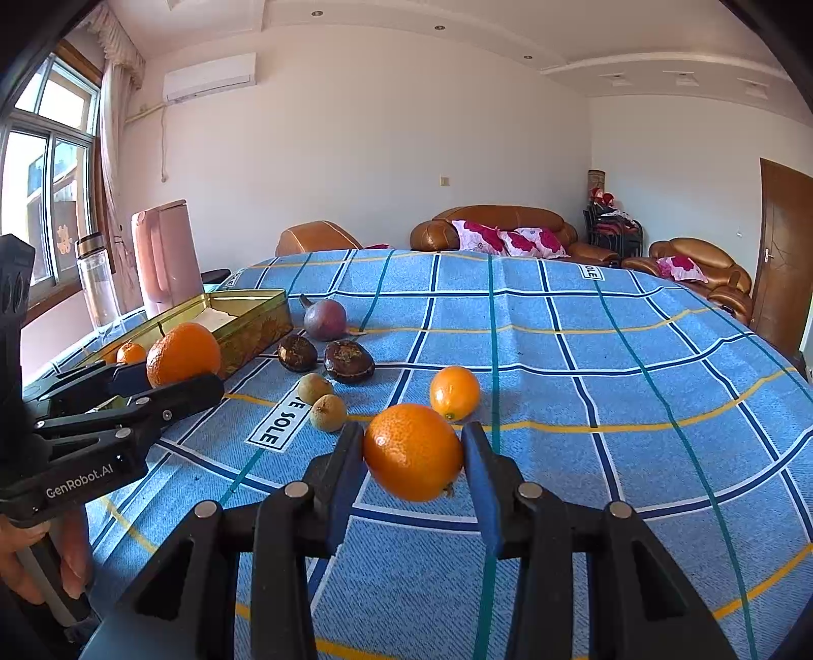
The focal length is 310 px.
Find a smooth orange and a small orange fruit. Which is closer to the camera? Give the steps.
Smooth orange: at (187, 351), depth ≈ 12.9 cm
Small orange fruit: at (413, 452), depth ≈ 10.3 cm
Compare the depths: 10.3 < 12.9
Closer to the camera: small orange fruit
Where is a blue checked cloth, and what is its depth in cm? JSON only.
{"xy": [619, 388], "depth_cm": 22.9}
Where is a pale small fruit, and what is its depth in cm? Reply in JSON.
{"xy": [329, 413], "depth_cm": 20.4}
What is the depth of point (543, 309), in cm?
36.0
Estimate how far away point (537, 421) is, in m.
0.205
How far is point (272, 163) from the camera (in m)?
2.020
